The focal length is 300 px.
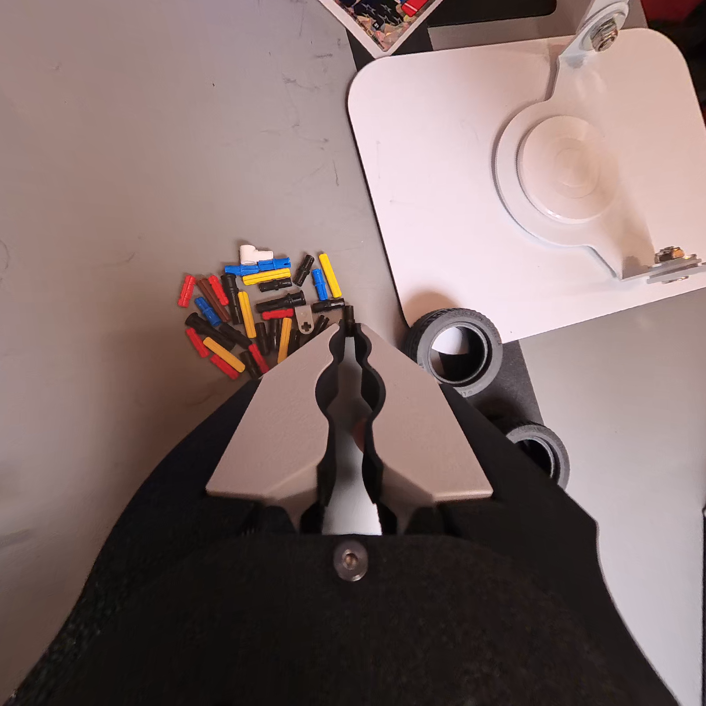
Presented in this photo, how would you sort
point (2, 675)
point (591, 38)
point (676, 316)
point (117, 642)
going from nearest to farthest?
point (117, 642) < point (2, 675) < point (591, 38) < point (676, 316)

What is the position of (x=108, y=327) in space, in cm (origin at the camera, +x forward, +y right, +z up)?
(14.1, -11.7, 1.2)

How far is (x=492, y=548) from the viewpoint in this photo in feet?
0.18

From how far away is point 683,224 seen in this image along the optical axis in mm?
180

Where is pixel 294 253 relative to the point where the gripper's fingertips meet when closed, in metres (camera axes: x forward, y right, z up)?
(0.003, -0.031, 0.038)

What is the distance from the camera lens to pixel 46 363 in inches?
5.38

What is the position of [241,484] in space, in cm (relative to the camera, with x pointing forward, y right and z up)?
(6.5, -2.4, -2.9)

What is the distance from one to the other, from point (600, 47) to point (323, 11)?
0.15m

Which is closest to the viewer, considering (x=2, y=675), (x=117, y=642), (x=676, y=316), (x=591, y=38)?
(x=117, y=642)

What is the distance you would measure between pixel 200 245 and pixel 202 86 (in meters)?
0.08

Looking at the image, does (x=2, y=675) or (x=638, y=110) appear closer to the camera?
(x=2, y=675)

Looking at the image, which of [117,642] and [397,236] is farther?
[397,236]

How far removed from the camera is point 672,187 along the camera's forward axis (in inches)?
7.12

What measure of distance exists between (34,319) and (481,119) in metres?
0.25

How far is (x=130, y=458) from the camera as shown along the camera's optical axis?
0.14 metres

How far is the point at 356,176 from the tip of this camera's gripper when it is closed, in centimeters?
8.3

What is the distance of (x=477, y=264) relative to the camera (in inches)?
6.49

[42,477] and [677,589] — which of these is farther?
[677,589]

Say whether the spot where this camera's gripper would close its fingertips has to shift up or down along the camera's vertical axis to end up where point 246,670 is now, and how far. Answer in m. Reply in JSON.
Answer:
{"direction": "down", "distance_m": 0.056}

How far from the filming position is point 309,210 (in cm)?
15.8

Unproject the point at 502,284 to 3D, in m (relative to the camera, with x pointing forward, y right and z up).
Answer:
(0.166, 0.084, 0.039)

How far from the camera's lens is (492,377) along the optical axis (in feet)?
0.46

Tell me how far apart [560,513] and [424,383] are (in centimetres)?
4.6

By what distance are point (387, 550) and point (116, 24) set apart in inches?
10.07

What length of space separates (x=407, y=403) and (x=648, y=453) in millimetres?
188

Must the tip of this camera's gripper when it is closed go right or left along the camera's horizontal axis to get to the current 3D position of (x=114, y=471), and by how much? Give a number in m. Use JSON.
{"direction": "left", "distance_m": 0.111}

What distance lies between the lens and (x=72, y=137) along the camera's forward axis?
14.4 cm
